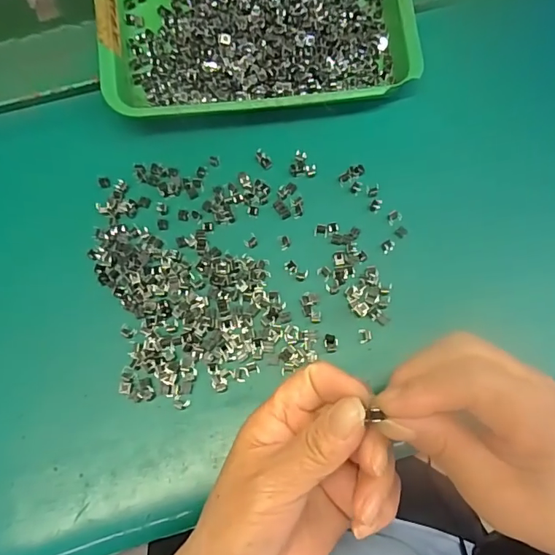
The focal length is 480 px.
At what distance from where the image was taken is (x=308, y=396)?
0.228m

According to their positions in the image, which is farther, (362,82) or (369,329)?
(362,82)

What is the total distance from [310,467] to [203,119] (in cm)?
23.5

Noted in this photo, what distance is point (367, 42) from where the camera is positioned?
35.4 centimetres

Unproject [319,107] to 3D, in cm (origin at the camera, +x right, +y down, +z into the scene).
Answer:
(3.0, -11.5, 33.3)

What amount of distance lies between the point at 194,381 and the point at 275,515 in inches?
4.18

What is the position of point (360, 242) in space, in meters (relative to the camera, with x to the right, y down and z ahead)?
(0.055, -0.022, 0.313)

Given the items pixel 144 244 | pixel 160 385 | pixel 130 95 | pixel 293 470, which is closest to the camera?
pixel 293 470

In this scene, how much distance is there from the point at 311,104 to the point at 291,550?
10.67 inches

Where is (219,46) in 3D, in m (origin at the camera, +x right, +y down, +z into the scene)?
(-0.039, -0.159, 0.346)

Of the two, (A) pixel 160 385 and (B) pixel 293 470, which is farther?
(A) pixel 160 385

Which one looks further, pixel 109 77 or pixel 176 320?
pixel 109 77

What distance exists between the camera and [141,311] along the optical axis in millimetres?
302

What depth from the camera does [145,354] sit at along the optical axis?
0.955 feet

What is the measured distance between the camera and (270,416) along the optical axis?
232mm

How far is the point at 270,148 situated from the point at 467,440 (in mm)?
229

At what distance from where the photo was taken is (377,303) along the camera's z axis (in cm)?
29.6

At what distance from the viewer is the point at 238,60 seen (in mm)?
341

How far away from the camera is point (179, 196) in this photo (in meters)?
0.331

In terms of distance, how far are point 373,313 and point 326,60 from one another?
0.183 meters

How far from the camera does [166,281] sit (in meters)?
0.308

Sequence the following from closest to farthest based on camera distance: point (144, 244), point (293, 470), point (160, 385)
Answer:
point (293, 470) < point (160, 385) < point (144, 244)

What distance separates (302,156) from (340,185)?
3.3 cm
